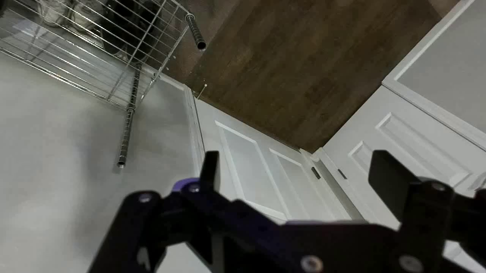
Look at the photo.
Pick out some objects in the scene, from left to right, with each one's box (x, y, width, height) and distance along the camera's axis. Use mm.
1. white panel door: [196, 100, 153, 122]; 1397 mm
2. white panel door: [323, 86, 163, 142]; 1770 mm

